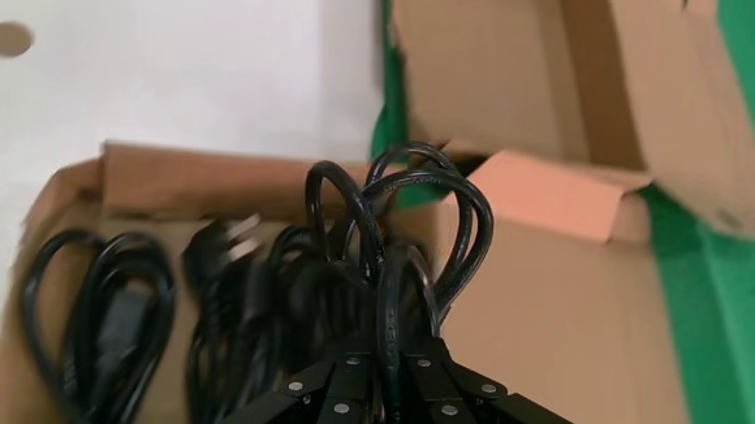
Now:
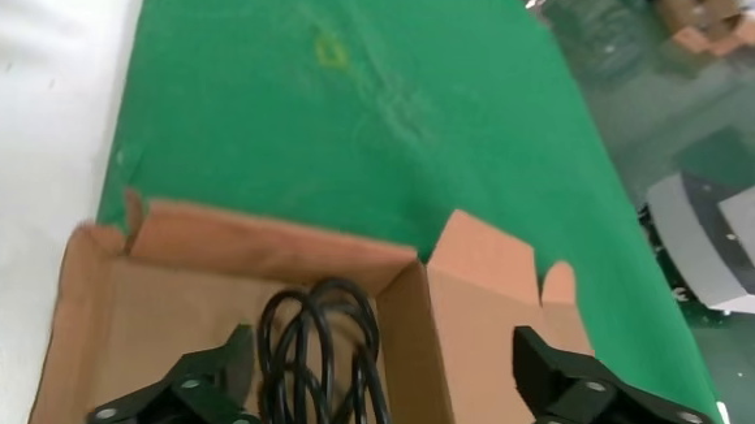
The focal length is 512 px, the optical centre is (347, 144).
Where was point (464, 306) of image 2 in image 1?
out of view
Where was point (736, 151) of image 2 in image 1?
out of view
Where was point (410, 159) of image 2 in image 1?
out of view
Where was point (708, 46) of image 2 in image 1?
out of view
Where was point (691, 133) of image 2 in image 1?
out of view
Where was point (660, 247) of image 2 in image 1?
out of view
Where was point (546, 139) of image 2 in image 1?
out of view
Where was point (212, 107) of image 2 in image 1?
out of view
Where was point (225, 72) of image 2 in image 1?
out of view
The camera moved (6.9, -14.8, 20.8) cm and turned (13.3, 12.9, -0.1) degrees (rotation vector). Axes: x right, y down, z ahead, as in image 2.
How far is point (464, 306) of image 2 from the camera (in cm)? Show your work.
Match in image 1: out of view, so can't triangulate
Depth ≈ 35.2 cm
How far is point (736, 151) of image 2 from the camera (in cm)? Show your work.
Match in image 1: out of view, so can't triangulate
Depth ≈ 333.3 cm
